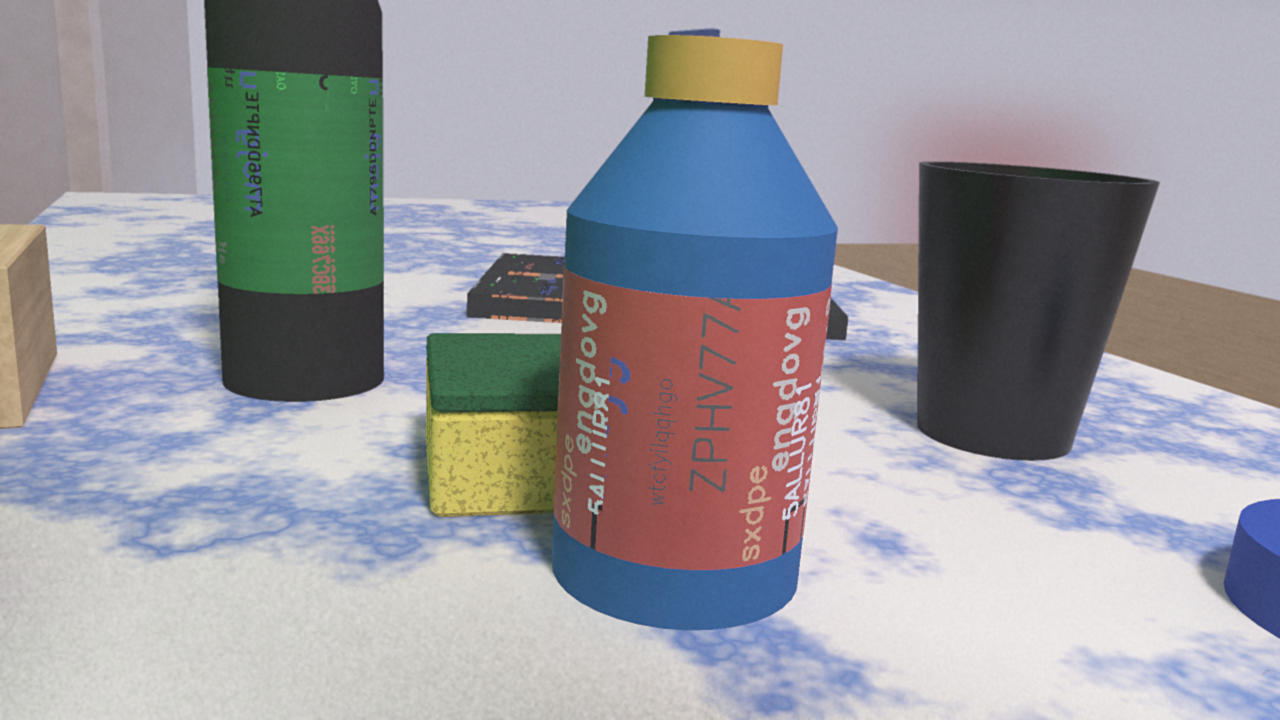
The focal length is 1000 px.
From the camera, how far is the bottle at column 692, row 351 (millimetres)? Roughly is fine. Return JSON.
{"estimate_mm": 208}
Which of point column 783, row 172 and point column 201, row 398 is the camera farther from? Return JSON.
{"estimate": "point column 201, row 398"}
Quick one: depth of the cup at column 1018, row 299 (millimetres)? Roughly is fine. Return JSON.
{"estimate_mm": 329}
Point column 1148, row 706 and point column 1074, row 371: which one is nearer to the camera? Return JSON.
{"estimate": "point column 1148, row 706"}
